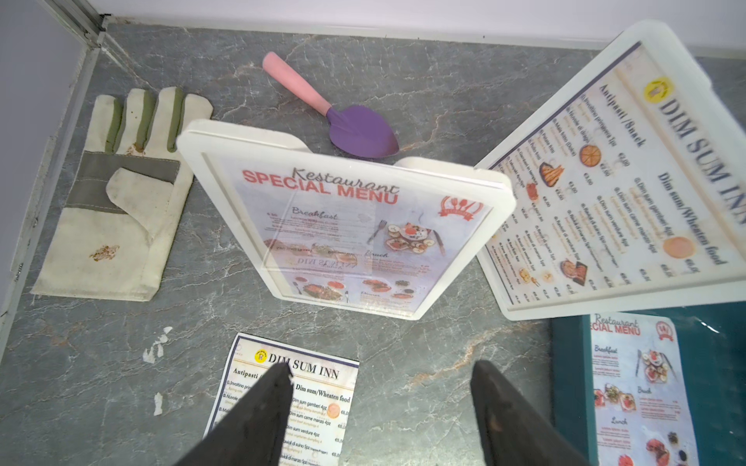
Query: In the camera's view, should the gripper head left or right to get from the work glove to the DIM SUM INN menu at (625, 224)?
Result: right
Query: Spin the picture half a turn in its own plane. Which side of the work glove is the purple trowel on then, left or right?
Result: left
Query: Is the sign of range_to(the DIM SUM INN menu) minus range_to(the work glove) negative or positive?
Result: negative
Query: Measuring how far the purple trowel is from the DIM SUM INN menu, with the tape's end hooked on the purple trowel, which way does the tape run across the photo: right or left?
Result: right
